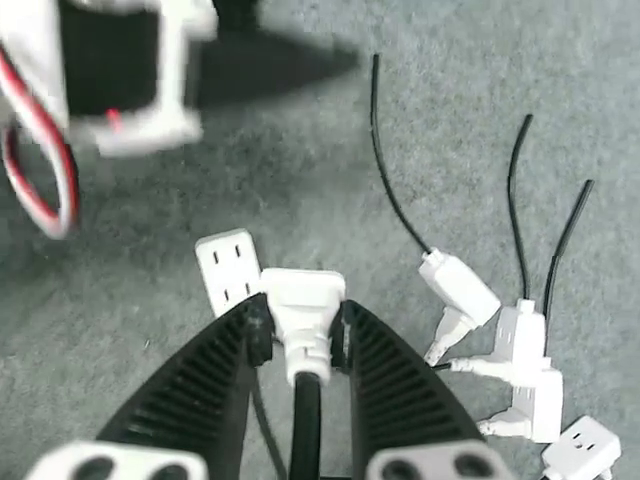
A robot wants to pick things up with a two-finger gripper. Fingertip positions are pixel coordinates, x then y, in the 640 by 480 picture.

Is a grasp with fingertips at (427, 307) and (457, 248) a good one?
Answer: Yes

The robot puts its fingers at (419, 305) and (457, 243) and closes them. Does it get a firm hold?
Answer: Yes

